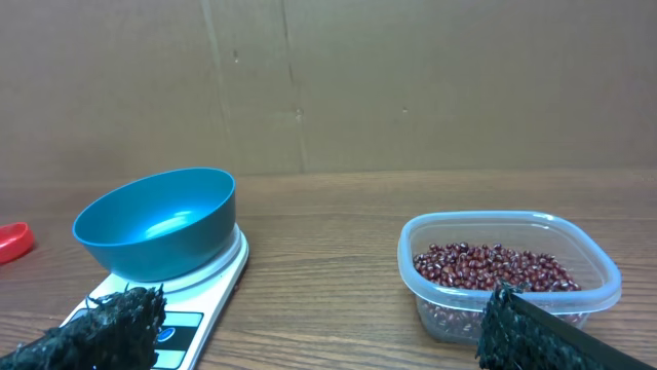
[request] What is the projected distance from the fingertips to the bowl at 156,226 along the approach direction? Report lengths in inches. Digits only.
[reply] 11.5
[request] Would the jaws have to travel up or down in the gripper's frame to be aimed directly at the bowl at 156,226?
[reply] down
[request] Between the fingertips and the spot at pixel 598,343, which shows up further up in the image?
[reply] the fingertips
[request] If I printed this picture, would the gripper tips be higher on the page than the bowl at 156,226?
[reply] no
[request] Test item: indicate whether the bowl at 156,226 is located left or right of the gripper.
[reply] left
